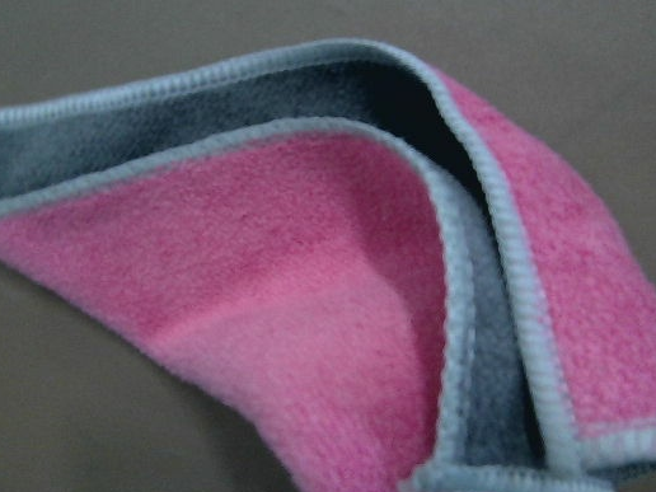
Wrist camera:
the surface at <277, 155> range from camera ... 0.158m
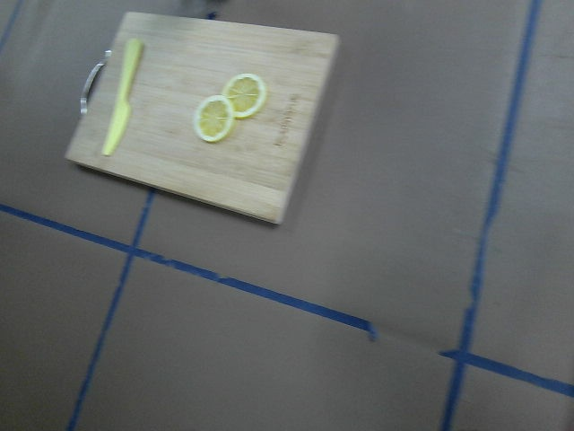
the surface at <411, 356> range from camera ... 0.401m
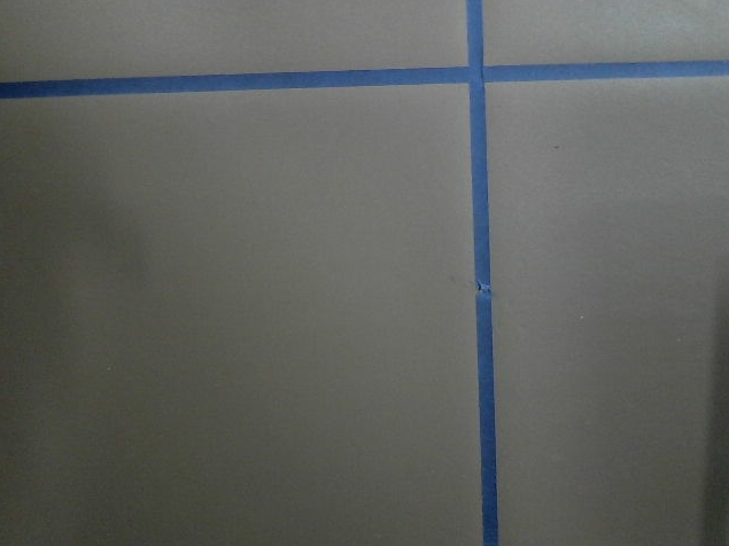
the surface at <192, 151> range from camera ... 0.333m
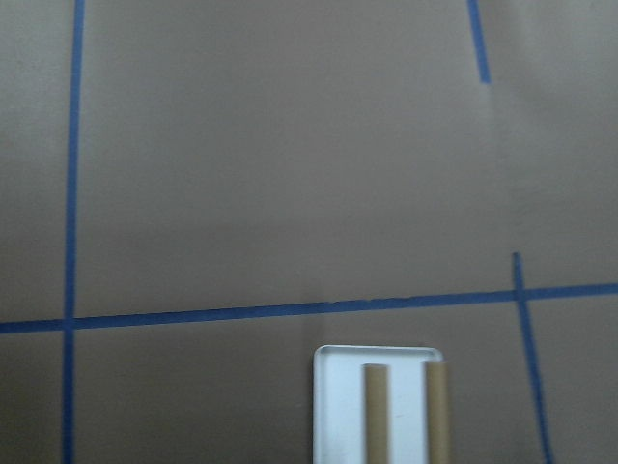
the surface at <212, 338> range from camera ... 0.397m
